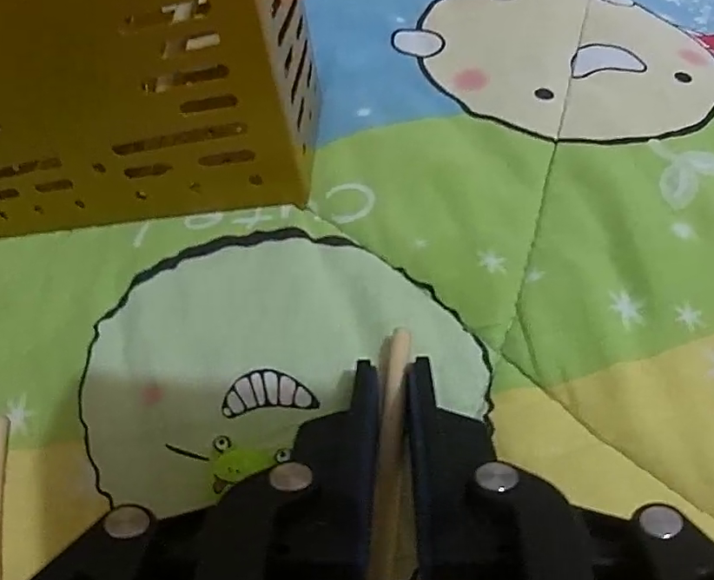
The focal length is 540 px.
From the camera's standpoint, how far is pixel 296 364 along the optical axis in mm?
142

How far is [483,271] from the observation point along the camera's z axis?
0.150 meters

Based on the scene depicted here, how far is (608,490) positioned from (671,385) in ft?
0.105

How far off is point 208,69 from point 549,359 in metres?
0.126

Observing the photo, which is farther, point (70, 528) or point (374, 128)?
point (374, 128)

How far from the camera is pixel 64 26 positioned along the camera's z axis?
12.9cm

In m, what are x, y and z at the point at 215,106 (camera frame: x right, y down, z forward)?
(-0.044, -0.056, 0.154)

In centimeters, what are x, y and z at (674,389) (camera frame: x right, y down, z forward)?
(7.9, 2.7, 11.6)

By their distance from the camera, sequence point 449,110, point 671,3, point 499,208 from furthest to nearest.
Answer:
1. point 671,3
2. point 449,110
3. point 499,208

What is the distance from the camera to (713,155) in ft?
0.509

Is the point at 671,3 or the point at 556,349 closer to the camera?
the point at 556,349

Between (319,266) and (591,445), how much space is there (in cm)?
9.2

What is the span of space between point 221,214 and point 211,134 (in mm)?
31

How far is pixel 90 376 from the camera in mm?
147

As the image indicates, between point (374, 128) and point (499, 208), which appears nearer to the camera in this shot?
point (499, 208)

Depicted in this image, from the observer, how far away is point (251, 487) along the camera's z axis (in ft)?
0.252

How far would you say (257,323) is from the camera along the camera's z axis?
0.496 feet

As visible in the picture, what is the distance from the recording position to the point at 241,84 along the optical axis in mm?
149

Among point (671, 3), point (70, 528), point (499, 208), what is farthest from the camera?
point (671, 3)

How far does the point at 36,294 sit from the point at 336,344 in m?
0.117

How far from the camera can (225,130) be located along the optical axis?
162mm

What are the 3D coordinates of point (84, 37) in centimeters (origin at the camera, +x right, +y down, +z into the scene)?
(-8.3, -7.3, 13.3)

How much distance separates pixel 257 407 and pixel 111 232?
98 mm
